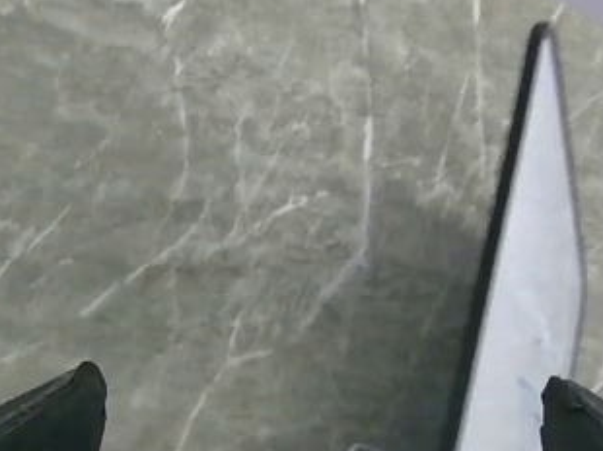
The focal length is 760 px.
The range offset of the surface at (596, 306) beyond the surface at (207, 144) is 125 millimetres.
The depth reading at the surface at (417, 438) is 475 millimetres.
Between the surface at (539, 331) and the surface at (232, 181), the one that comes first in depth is the surface at (539, 331).
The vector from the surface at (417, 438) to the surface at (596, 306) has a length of 200 millimetres.
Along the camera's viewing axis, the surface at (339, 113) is 500 millimetres out.
